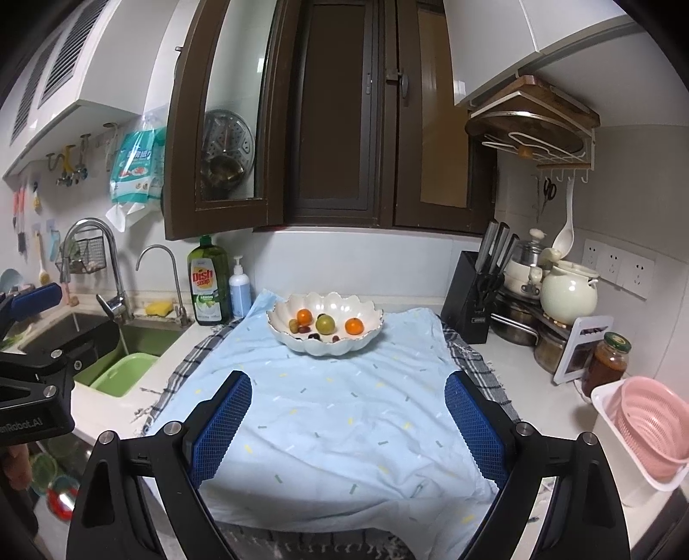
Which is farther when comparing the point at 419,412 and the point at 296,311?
the point at 296,311

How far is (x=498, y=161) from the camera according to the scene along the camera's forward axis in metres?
0.716

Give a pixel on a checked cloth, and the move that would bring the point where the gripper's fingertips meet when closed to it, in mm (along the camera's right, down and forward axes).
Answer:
[190,366], offset (-353, 119, 371)

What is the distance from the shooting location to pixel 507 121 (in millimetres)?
402

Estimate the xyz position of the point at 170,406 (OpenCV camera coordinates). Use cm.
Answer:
(-32.2, 19.8, 37.1)

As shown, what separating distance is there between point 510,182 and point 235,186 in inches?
32.94

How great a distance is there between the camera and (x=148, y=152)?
0.560 metres

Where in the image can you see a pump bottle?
[239, 288]

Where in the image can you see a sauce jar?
(605, 364)

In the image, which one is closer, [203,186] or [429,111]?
[203,186]

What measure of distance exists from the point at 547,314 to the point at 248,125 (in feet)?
3.022

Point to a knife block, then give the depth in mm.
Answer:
(467, 301), 625 mm

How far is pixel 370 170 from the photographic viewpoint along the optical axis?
0.811 metres

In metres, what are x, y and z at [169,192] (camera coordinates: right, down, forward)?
(-0.372, -0.216, 0.431)

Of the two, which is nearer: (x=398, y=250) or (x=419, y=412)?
(x=419, y=412)

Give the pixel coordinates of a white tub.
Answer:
[620,439]

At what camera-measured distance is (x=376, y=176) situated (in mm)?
803

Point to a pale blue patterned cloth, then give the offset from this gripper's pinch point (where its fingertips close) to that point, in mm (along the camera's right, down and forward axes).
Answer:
(327, 413), offset (-35, 160, 285)

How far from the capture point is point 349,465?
31.0 cm

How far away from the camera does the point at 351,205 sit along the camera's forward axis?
0.853 m

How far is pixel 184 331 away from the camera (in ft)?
2.232

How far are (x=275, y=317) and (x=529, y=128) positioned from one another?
29.67 inches

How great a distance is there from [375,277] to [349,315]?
141 millimetres
